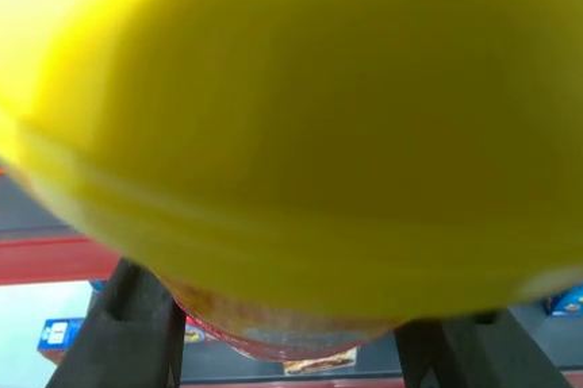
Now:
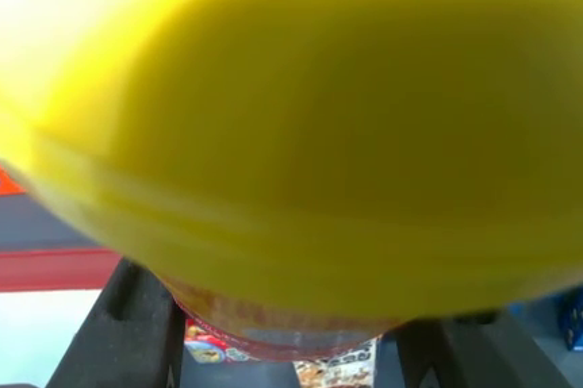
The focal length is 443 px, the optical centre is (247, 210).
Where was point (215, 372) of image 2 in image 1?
[194, 352]
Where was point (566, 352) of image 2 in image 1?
[544, 317]
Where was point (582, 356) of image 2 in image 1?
[560, 320]
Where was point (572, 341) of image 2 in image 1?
[551, 307]
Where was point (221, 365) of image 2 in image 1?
[200, 345]
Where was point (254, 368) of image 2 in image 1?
hidden
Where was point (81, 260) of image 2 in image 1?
[39, 250]
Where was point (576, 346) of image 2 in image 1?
[555, 311]
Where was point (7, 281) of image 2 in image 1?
out of view
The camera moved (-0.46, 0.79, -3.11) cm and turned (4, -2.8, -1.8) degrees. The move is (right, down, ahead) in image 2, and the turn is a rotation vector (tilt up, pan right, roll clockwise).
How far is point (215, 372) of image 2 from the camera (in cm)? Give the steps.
Same point in image 1: (194, 352)
Lens distortion: small
Without the rotation = (194, 352) rotated by (-4, 2.8, 1.8) degrees = (210, 385)
Parallax in y = 385 - 372 = 13 px
Pixels from centre = 385 - 210 = 175 px
Depth = (focal length · move down - pixels from centre · move ahead) / parallax = (443 · 0.79 - 175 · (-3.11)) / 13 = (349.97 - (-544.25)) / 13 = 894.22 / 13 = 68.8 cm
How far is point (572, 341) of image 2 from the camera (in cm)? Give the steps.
Same point in image 1: (551, 307)
Lens distortion: small
Without the rotation = (551, 307) rotated by (-4, 2.8, 1.8) degrees = (586, 355)
Parallax in x = 586 - 572 = 14 px
Pixels from centre = 586 - 247 = 339 px
Depth = (focal length · move right - pixels from centre · move ahead) / parallax = (443 · (-0.46) - 339 · (-3.11)) / 14 = (-203.78 - (-1054.29)) / 14 = 850.51 / 14 = 60.8 cm
